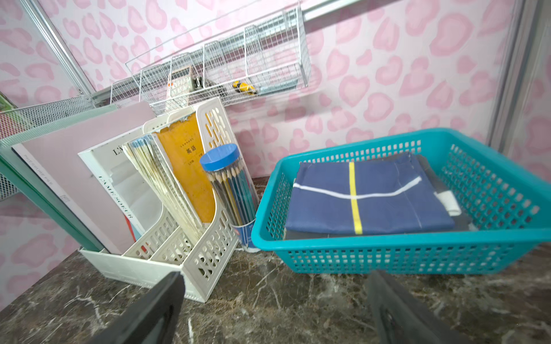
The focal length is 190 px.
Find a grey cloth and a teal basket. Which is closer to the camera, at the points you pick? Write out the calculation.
Grey cloth: pixel (462, 220), depth ~ 23.5 cm
Teal basket: pixel (502, 195), depth ~ 25.9 cm
Depths: 23.5 < 25.9
Closer: grey cloth
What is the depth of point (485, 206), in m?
0.28
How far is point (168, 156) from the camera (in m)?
0.34
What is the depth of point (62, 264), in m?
0.58
